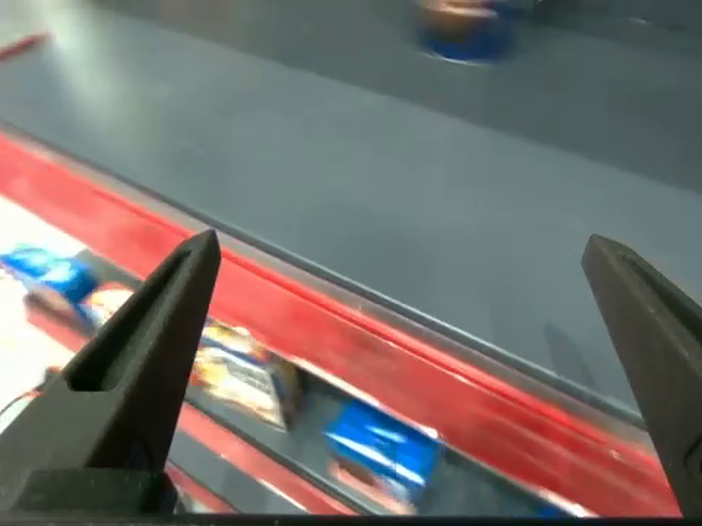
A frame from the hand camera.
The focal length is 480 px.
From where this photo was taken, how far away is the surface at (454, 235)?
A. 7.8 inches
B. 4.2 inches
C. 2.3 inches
A

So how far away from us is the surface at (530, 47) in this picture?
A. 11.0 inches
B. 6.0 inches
A

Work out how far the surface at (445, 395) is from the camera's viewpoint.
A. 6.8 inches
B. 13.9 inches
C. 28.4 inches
A

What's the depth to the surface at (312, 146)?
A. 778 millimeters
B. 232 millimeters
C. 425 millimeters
B

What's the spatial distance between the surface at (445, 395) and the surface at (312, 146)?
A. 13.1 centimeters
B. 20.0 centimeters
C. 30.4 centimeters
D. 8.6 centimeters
A

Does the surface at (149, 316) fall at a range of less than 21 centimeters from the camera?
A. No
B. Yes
B

